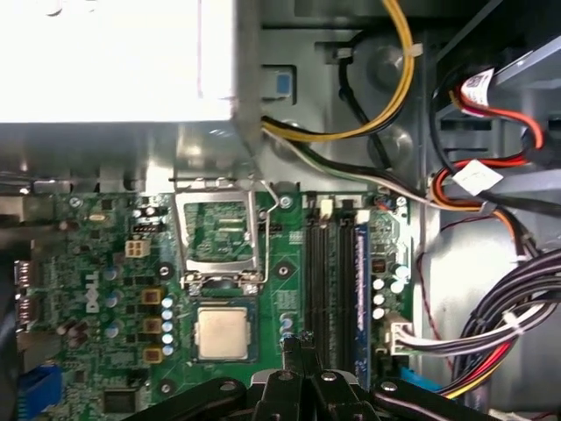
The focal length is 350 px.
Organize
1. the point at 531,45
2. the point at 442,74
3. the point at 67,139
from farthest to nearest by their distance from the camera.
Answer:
the point at 442,74 → the point at 531,45 → the point at 67,139

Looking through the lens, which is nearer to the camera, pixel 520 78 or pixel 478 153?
pixel 520 78

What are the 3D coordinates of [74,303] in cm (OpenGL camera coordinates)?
(-13.2, -5.7, -22.0)

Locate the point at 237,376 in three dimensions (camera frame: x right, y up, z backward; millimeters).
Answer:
(-27, -103, -219)

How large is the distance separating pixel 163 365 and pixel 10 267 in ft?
0.347

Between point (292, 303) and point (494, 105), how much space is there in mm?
155

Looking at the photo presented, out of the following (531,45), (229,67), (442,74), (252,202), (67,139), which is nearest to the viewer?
(229,67)

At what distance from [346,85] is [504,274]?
0.167 m

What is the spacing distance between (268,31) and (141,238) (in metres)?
0.159

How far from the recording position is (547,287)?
6.17 inches

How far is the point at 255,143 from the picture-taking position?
0.481 feet

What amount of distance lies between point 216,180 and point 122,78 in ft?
0.403

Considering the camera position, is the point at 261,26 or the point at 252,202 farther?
the point at 261,26

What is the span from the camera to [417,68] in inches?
9.02

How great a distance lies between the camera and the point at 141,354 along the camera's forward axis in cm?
22.1

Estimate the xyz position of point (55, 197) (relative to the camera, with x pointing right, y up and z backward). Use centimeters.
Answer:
(-14.4, 1.1, -21.9)

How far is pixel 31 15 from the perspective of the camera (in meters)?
0.077

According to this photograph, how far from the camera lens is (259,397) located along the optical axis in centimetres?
9.8

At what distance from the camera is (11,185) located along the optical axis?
213 mm

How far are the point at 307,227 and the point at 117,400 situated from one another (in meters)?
0.164

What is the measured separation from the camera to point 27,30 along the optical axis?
0.077 metres

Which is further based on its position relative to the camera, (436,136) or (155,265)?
(155,265)

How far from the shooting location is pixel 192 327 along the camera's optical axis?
0.217m
